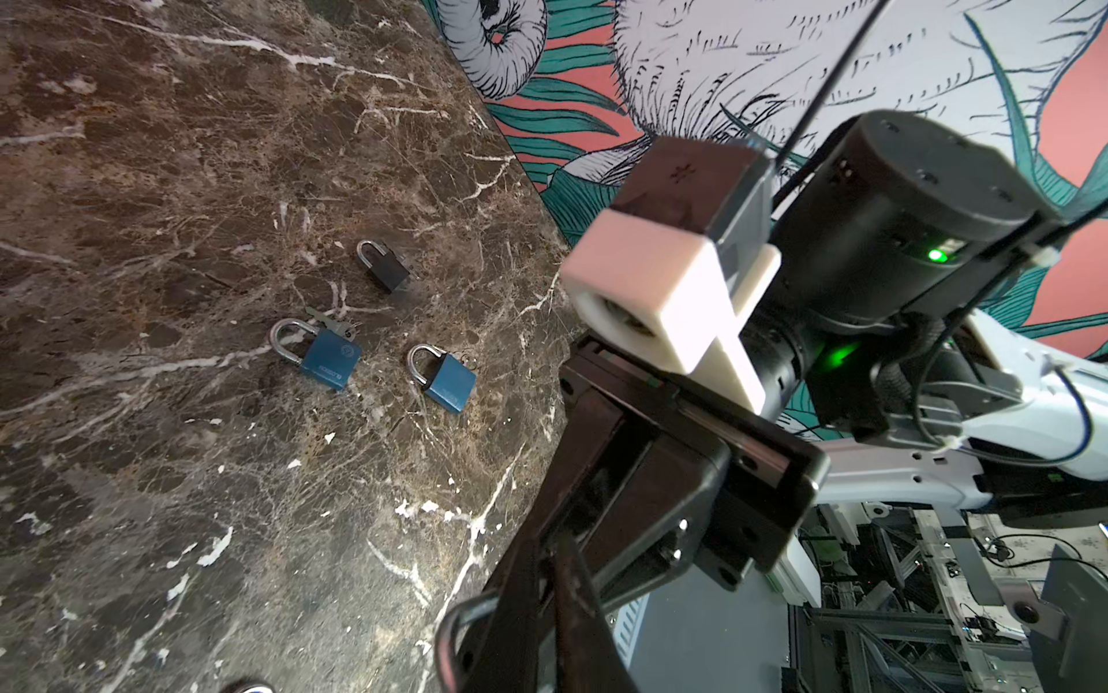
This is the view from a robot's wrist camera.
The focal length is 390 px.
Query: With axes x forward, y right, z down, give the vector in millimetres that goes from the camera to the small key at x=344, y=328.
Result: (331, -168, -4)
